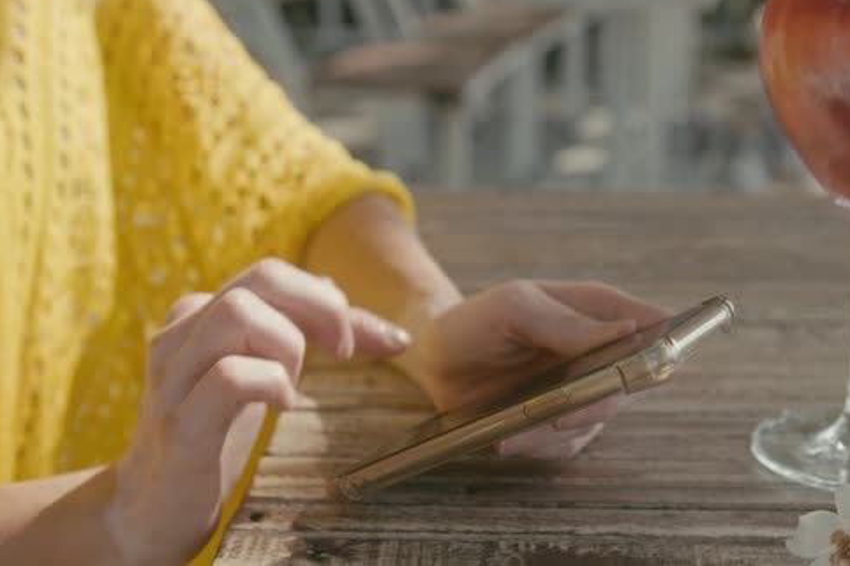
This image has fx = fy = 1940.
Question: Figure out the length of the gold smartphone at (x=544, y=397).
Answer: Around 14.1 centimetres.

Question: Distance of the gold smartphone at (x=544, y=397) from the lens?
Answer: Around 62.7 centimetres.

